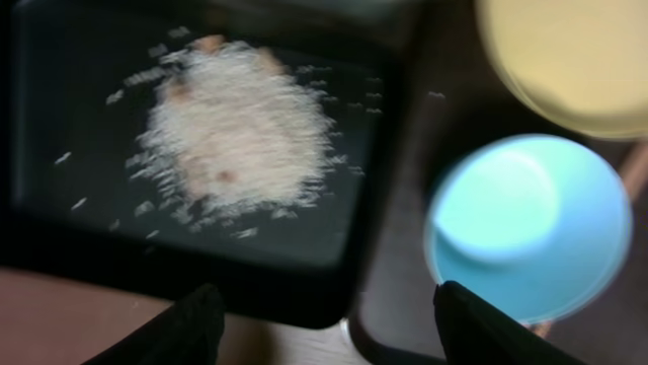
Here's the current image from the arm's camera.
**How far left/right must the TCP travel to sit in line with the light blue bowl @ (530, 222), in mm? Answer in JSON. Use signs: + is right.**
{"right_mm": 152}

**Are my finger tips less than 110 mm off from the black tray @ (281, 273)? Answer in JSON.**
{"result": false}

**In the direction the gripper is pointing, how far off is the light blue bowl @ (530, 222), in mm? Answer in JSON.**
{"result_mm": 135}

